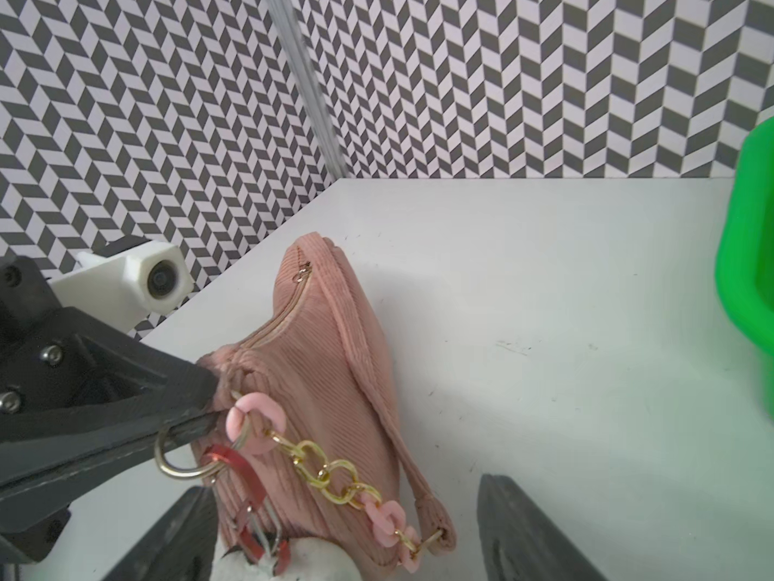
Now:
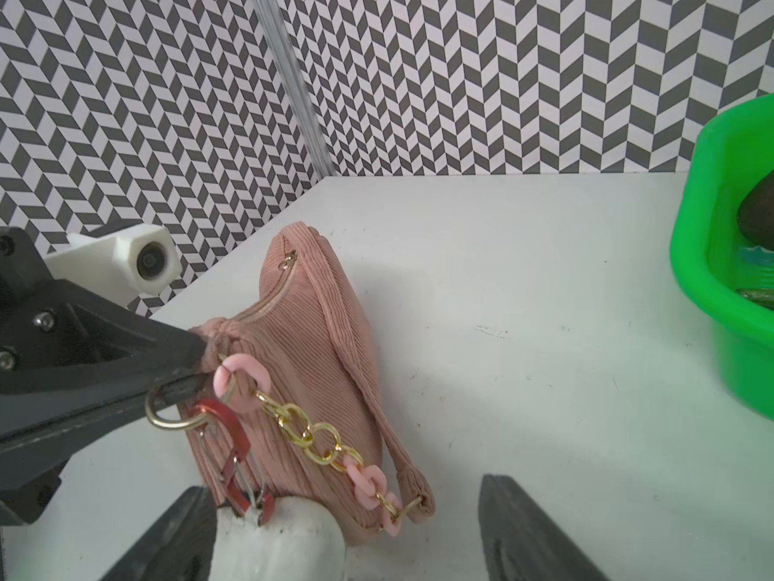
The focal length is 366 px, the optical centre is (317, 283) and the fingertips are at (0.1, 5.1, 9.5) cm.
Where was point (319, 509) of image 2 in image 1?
[336, 553]
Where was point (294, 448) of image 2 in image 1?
[310, 488]
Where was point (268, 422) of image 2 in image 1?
[283, 460]
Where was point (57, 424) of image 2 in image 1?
[64, 468]
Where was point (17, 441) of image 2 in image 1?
[23, 486]
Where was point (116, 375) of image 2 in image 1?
[124, 418]
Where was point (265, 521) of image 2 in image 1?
[281, 571]
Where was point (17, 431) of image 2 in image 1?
[23, 476]
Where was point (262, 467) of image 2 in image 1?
[275, 508]
